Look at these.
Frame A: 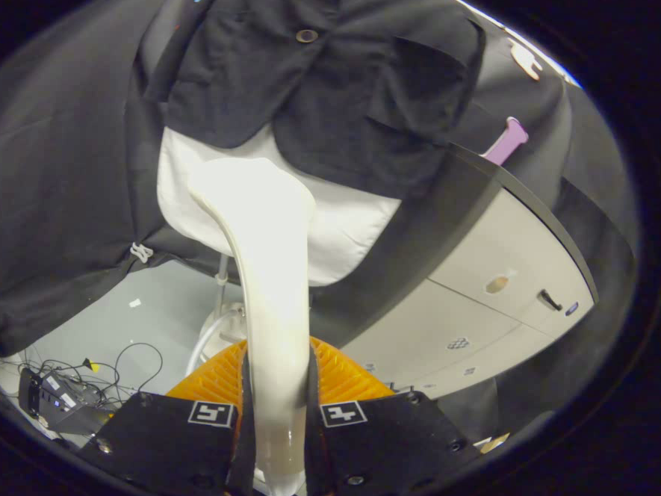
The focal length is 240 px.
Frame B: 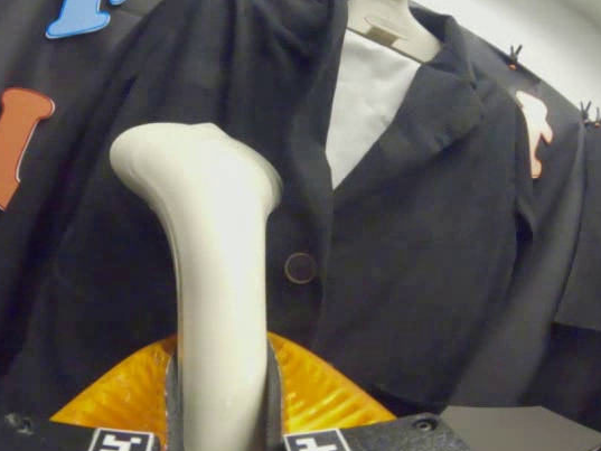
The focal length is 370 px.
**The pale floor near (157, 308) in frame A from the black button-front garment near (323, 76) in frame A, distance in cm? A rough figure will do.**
127

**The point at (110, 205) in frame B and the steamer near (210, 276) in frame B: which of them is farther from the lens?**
point at (110, 205) in frame B

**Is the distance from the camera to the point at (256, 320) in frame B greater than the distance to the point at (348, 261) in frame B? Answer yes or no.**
no

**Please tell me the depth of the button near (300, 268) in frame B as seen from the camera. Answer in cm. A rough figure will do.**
23

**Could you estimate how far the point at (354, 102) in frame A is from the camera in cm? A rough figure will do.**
19

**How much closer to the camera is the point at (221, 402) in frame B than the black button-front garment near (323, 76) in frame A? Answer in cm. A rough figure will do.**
7

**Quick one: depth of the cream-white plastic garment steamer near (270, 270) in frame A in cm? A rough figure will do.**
13

